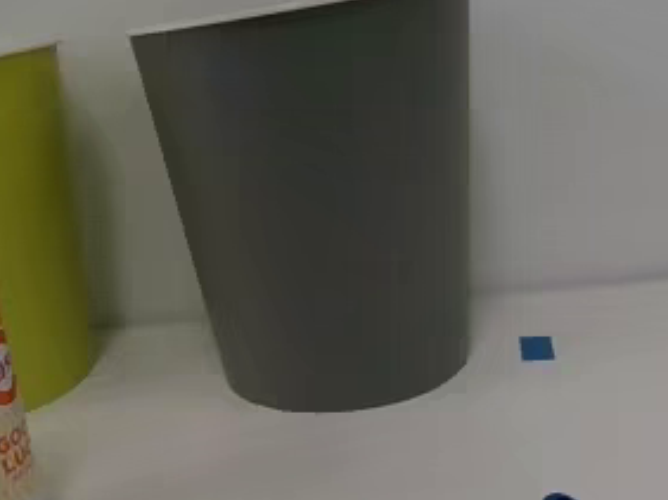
How wide should I open the fingers to get around the gray bin? Measure in inches. Leave out the unit. -> 6.4
Can you tell how far the gray bin is from the camera? Measure in inches. Leave out the unit. -> 19.3
